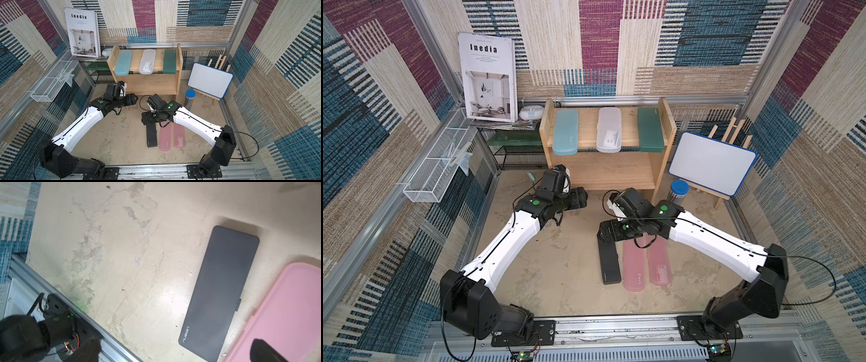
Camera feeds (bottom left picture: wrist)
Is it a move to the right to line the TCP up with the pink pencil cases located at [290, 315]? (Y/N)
Y.
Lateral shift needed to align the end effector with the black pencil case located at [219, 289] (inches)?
Right by 2.7 inches.
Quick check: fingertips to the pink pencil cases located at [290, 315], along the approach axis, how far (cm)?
11.3 centimeters.
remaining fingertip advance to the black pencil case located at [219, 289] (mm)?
142 millimeters.
